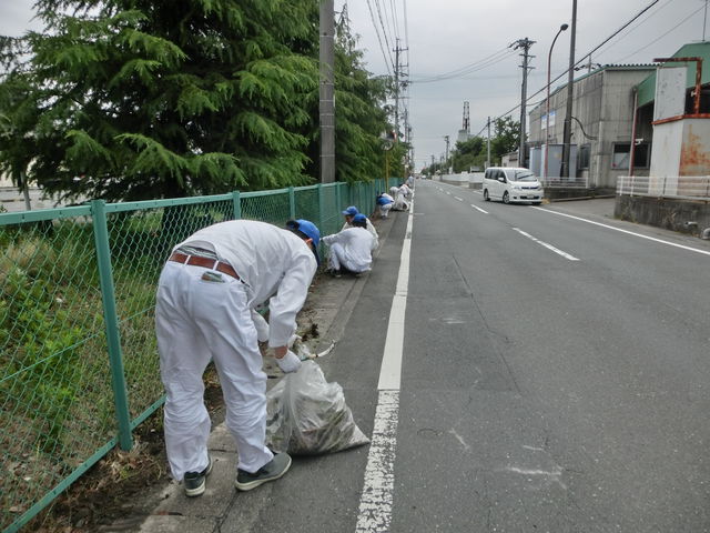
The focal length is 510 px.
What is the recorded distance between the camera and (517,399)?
12.0 feet

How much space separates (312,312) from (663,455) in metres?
3.97

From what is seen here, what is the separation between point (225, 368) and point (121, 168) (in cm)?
499

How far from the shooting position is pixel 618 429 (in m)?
3.20

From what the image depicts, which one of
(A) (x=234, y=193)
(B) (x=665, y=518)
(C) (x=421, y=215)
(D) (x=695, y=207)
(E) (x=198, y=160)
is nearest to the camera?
(B) (x=665, y=518)

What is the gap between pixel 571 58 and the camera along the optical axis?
999 inches

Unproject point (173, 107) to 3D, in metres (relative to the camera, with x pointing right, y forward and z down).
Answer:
(-2.41, 6.73, -2.11)

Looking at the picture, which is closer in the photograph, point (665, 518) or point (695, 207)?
point (665, 518)

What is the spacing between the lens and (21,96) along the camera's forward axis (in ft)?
20.7

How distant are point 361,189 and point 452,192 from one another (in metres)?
27.5

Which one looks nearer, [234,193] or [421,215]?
[234,193]

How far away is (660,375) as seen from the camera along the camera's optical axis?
4023 millimetres

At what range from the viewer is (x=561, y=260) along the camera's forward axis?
30.1 feet

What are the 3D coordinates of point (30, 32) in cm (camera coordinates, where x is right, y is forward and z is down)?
(-396, 619, -285)

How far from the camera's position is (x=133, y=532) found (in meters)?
2.32

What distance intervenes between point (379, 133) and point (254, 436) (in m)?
12.6

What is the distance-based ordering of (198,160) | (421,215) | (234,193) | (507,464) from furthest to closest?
(421,215) > (198,160) > (234,193) > (507,464)

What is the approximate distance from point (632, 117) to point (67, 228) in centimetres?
3147

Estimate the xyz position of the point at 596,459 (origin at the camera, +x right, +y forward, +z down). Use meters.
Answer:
(1.36, 2.87, 1.09)

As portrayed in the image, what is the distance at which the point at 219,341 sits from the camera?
238cm

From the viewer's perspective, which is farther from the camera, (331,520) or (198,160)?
(198,160)

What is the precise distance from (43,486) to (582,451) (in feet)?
9.76

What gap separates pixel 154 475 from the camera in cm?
277
